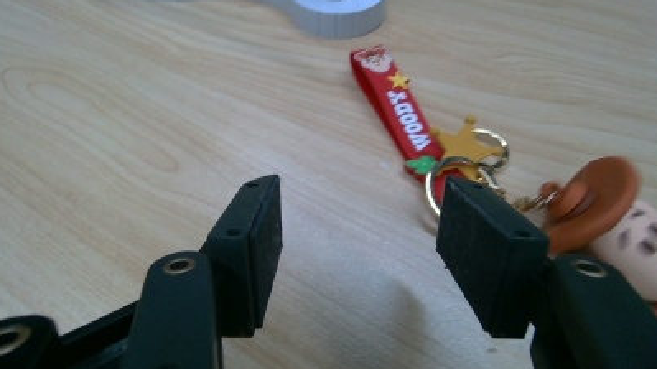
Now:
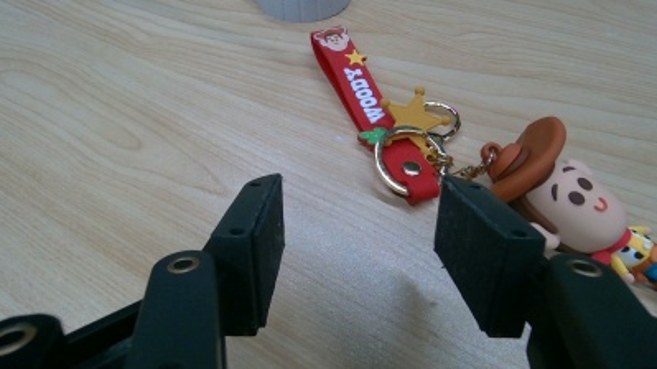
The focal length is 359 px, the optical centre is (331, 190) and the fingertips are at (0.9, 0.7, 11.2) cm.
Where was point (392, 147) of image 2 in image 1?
[441, 178]
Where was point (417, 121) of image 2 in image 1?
[468, 151]
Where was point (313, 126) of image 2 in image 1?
[356, 151]
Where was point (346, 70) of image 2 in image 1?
[390, 93]
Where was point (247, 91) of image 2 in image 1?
[286, 111]
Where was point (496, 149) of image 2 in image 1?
[558, 188]
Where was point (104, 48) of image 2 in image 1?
[136, 61]
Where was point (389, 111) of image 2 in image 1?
[438, 140]
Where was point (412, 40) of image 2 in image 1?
[451, 61]
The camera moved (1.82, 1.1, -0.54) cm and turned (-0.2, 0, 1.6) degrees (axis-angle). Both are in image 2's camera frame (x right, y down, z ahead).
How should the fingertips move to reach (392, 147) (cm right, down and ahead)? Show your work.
Same point in image 1: (441, 178)
Lens distortion: small
Corrected for the turn = (441, 178) rotated by (0.2, 0, -1.6) degrees = (441, 174)
Disparity in x = 441 − 392 = 49 px
Pixels from centre = 441 − 331 = 110 px
Depth = (focal length × move right − pixels from centre × move ahead) / disparity = (359 × 1.82 − 110 × (-0.54)) / 49 = (653.38 − (-59.4)) / 49 = 712.78 / 49 = 14.5 cm
Right of the camera = (x − centre x) × depth / focal length = (392 − 331) × 14.5 / 359 = 2.5 cm
Down from the camera = (y − centre y) × depth / focal length = (147 − 190) × 14.5 / 359 = -1.7 cm
From the fingertips = (right, down, depth) − fingertips = (2.5, -1.7, 14.5) − (0.9, 0.7, 11.2) = (1.6, -2.4, 3.3) cm
Is that point where the fingertips would close? no
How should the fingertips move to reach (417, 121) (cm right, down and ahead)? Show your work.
Same point in image 1: (468, 151)
Lens distortion: small
Corrected for the turn = (468, 151) rotated by (0.2, 0, -1.6) degrees = (467, 146)
Disparity in x = 467 − 417 = 50 px
Pixels from centre = 467 − 331 = 136 px
Depth = (focal length × move right − pixels from centre × move ahead) / disparity = (359 × 1.82 − 136 × (-0.54)) / 50 = (653.38 − (-73.44)) / 50 = 726.82 / 50 = 14.5 cm
Right of the camera = (x − centre x) × depth / focal length = (417 − 331) × 14.5 / 359 = 3.5 cm
Down from the camera = (y − centre y) × depth / focal length = (121 − 190) × 14.5 / 359 = -2.8 cm
From the fingertips = (right, down, depth) − fingertips = (3.5, -2.8, 14.5) − (0.9, 0.7, 11.2) = (2.6, -3.5, 3.3) cm
Is that point where the fingertips would close? no
